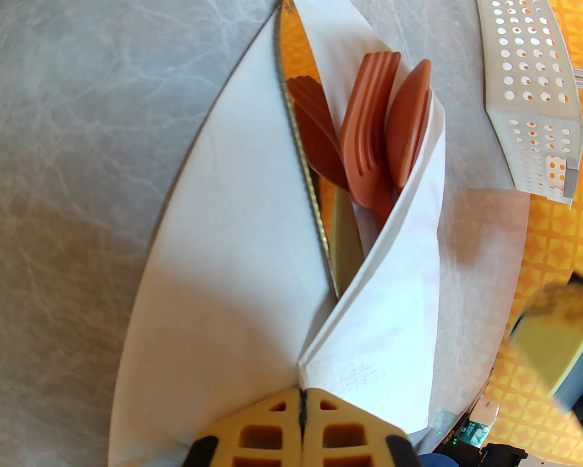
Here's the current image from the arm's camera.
The sideways correction needed to align the end effector with the white slotted tray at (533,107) is 0.18 meters to the right.
To face the white slotted tray head-on, the arm should shift in its camera frame up.
The fingertips would draw even with the white slotted tray after a forward move of 0.10 meters.
